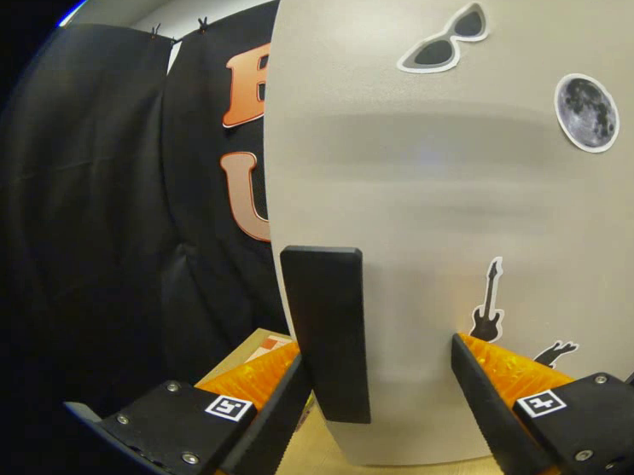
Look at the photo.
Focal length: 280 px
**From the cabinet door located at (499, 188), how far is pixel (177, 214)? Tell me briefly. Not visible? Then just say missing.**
Best guess: 917 millimeters.

